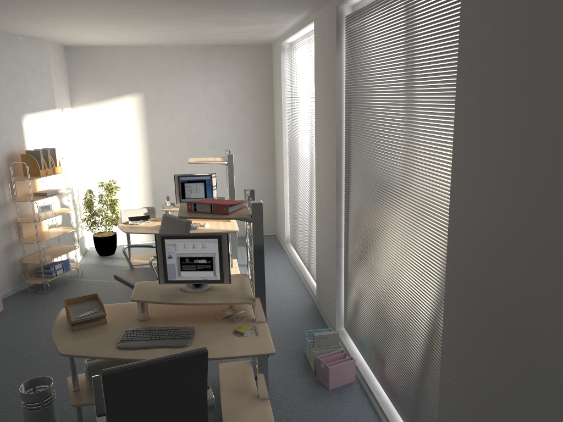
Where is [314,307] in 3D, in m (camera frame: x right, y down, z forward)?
(0.36, 1.04, 5.25)

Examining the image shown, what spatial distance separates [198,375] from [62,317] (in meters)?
1.57

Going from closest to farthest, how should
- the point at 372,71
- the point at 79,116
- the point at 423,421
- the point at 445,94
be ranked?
the point at 445,94 < the point at 423,421 < the point at 372,71 < the point at 79,116

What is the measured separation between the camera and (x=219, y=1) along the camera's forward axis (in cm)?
399

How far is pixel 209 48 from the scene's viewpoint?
728 cm

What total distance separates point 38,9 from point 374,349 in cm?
393

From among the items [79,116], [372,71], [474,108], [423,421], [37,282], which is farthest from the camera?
[79,116]

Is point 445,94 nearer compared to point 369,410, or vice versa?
point 445,94

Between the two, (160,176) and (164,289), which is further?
(160,176)

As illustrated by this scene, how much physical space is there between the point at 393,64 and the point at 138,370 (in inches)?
90.1

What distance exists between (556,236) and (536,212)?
0.12 meters

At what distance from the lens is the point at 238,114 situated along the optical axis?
7563 mm

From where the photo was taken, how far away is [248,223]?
3.64 m

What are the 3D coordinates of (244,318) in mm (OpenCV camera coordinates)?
(-253, 748, 3374)

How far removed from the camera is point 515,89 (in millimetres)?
1790

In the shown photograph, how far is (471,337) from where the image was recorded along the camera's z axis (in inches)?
86.7

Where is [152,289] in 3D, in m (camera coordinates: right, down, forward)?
(-0.93, 0.57, 3.51)

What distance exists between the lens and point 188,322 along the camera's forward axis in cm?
334

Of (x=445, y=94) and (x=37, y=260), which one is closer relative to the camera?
(x=445, y=94)

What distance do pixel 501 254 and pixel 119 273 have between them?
3880 mm

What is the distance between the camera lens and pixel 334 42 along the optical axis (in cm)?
408

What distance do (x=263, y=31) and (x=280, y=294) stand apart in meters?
3.14

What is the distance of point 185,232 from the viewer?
4.83 meters
